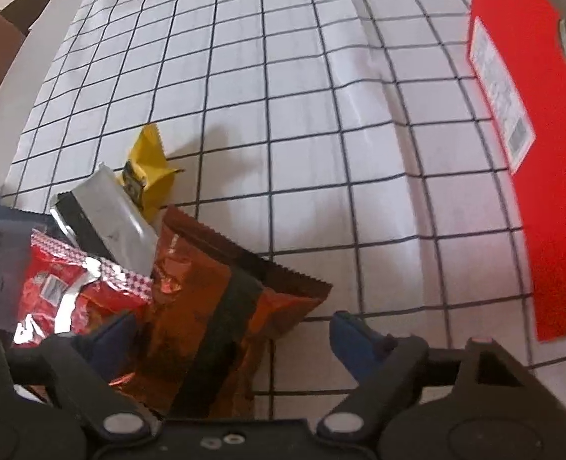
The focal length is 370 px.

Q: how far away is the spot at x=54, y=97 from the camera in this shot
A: 32.8 cm
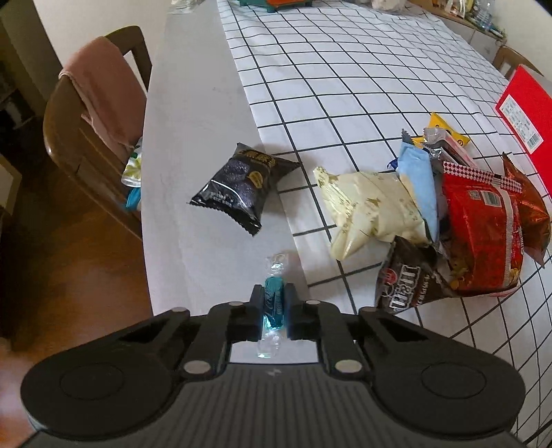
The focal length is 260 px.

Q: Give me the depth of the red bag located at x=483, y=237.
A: 14.2 cm
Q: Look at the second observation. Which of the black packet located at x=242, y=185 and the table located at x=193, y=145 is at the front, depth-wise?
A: the black packet
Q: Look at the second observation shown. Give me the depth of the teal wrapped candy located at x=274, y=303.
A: 13.3 cm
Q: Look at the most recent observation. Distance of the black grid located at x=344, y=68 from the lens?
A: 29.2 cm
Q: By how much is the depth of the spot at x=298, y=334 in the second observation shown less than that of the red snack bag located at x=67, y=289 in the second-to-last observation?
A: 7.5 cm
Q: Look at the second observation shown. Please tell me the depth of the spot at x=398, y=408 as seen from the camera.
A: 4.1 cm
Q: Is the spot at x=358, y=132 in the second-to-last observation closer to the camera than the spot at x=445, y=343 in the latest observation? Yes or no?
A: no
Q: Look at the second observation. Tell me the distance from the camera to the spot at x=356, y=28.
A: 37.2 cm
